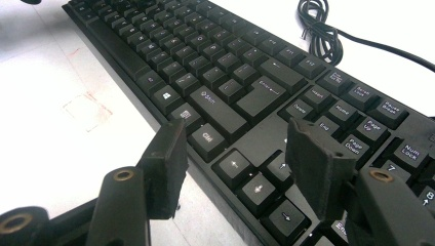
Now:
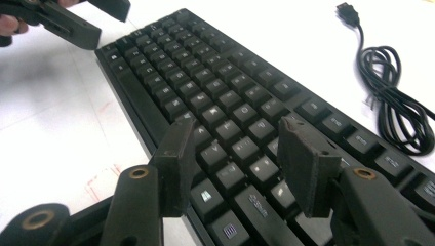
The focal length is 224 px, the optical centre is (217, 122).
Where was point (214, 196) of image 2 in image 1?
[173, 95]
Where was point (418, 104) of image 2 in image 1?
[333, 28]
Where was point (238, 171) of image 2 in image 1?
[193, 78]
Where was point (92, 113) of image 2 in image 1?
[63, 57]
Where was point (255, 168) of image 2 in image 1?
[207, 74]
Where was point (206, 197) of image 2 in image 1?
[167, 96]
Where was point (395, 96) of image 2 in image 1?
[321, 28]
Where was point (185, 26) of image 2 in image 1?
out of view
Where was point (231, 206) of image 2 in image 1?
[187, 102]
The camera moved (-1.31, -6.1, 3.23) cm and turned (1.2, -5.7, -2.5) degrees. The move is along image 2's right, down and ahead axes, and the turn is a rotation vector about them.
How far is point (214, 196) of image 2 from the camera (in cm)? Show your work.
Match in image 1: (173, 95)
Lens distortion: small
Without the rotation = (173, 95) rotated by (-1.2, 5.7, 2.5) degrees = (197, 99)
Parallax in y = 99 − 196 = -97 px
Pixels from centre = 99 − 122 = -23 px
Depth = (focal length × move down − pixels from centre × move ahead) / parallax = (224 × (-6.1) − (-23) × 3.23) / (-97) = (-1366.4 − (-74.29)) / (-97) = -1292.11 / (-97) = 13.3 cm
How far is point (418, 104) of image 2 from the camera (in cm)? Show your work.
Match in image 1: (333, 28)
Lens distortion: small
Without the rotation = (333, 28) rotated by (-1.2, 5.7, 2.5) degrees = (366, 34)
Parallax in y = 34 − 104 = -70 px
Pixels from centre = 34 − 122 = -88 px
Depth = (focal length × move down − pixels from centre × move ahead) / parallax = (224 × (-6.1) − (-88) × 3.23) / (-70) = (-1366.4 − (-284.24)) / (-70) = -1082.16 / (-70) = 15.5 cm
